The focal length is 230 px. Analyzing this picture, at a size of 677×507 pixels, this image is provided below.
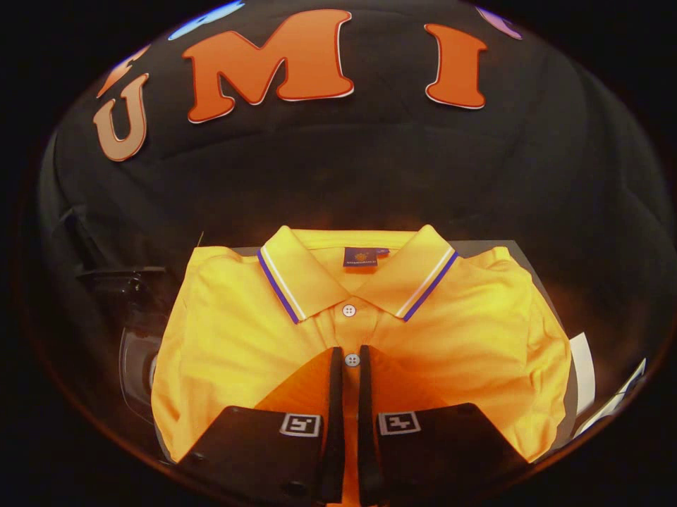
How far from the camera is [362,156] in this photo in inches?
20.43

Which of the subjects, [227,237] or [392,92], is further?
[227,237]

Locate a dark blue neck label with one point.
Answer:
[361, 256]

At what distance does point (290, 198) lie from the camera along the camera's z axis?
0.608m

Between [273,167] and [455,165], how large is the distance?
1.610 feet

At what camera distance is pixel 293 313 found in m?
0.160

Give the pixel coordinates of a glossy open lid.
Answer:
[119, 282]

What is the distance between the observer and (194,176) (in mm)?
517

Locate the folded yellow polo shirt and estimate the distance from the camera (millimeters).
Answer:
(233, 352), 141 millimeters

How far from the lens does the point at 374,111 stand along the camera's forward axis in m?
0.421

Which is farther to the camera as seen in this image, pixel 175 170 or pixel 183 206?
pixel 183 206

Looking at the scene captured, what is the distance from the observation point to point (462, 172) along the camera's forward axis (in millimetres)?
544

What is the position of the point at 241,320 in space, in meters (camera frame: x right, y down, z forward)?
(-0.077, 0.059, 0.159)

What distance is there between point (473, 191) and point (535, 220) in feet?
1.307

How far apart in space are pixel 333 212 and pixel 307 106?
35.1cm

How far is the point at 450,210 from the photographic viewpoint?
2.126 feet

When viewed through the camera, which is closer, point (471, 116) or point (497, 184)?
point (471, 116)

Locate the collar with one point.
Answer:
[288,278]

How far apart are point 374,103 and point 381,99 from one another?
2.1 centimetres

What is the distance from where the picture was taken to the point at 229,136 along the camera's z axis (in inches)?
17.43

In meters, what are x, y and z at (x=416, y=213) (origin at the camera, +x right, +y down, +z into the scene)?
(0.237, -0.143, 0.657)
